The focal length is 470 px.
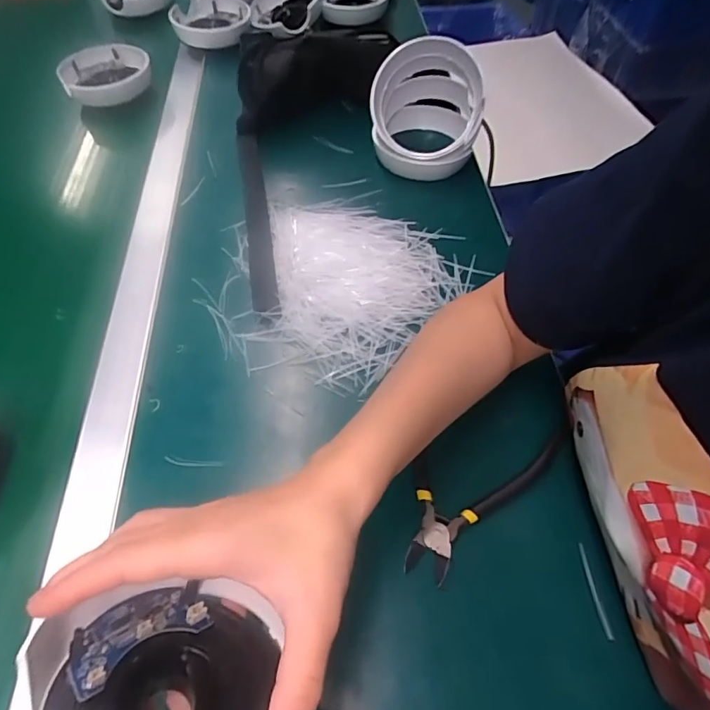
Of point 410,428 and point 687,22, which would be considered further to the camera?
point 687,22

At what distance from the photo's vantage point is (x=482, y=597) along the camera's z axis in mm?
310

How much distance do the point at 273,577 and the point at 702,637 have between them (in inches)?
7.56

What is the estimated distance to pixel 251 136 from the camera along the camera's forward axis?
1.839 ft

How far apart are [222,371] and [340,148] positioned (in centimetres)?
32.8

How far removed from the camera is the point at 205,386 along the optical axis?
393 millimetres

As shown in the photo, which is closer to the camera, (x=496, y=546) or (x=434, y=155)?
(x=496, y=546)

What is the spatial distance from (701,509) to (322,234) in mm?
372

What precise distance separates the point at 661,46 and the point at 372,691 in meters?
1.843

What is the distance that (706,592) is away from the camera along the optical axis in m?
0.221

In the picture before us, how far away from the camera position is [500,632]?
11.91 inches

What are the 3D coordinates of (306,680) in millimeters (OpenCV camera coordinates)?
(-19, 124, 182)

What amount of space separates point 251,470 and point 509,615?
7.81 inches

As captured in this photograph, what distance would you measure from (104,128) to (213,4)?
0.272 metres

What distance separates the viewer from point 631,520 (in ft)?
0.861

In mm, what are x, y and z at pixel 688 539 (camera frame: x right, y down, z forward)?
(160, 88, 237)

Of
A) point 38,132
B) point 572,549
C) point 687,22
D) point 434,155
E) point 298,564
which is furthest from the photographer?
point 687,22

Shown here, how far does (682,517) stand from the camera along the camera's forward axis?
0.785ft

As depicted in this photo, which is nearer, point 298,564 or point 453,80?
point 298,564

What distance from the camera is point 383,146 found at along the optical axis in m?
0.537

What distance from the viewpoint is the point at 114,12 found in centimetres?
75.8

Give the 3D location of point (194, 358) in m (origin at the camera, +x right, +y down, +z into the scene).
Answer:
(-0.140, 0.003, 0.409)

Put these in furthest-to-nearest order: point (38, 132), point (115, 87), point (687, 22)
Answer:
1. point (687, 22)
2. point (38, 132)
3. point (115, 87)
